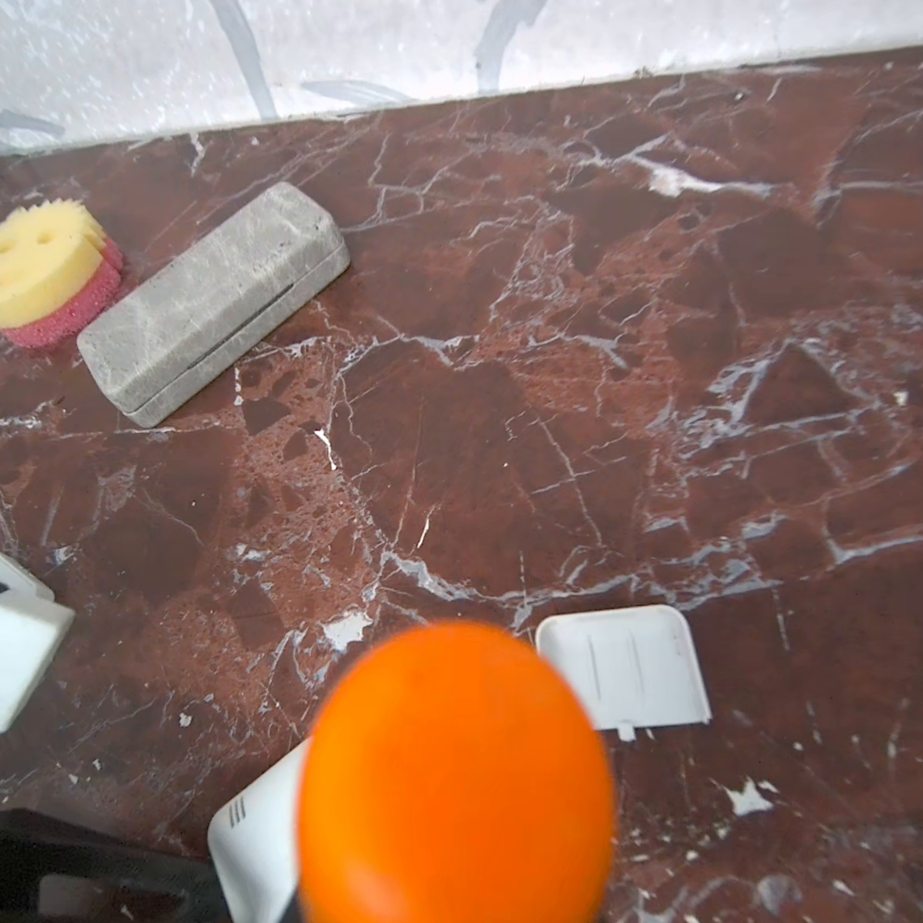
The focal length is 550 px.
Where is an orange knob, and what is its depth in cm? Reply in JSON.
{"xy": [456, 809], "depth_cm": 6.3}
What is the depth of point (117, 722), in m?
0.244
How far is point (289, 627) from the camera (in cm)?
24.5
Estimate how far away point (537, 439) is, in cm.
26.1
